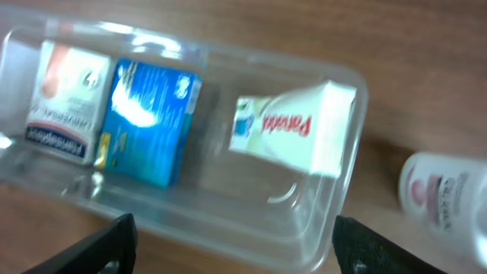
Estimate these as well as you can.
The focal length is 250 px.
Input: Answer right or left: which side of the white bottle is the gripper on in the image?
Output: left
Input: Is the blue box at (154, 92) on the right-hand or left-hand side of the white bottle in this picture?
Output: left
Input: Which way does the blue box at (154, 92) have to go in the picture to reach the white bottle? Up or down?
Output: down
